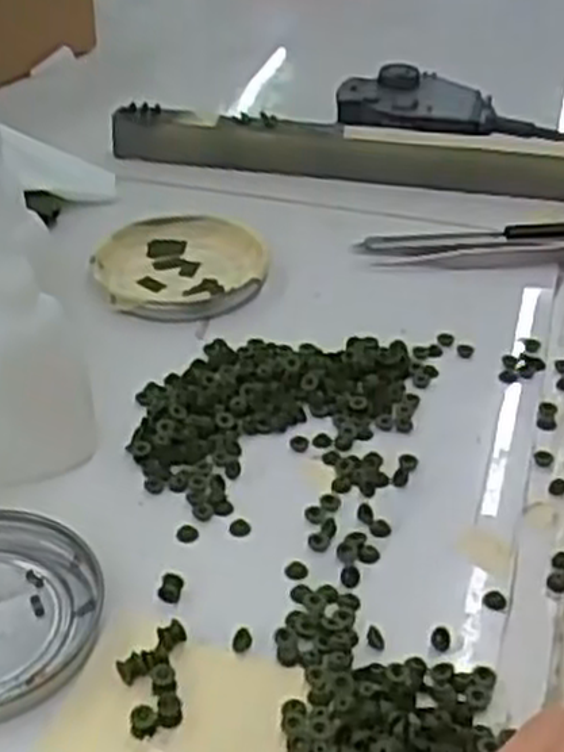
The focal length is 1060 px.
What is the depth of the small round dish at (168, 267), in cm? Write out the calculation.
Endpoints: (89, 267), (269, 267)
Actual size ≈ 8.3 cm
Apparent size = 269 − 89 = 180 px
Distance = focal length × actual size / apparent size = 1060 × 8.3 / 180 = 48.9 cm
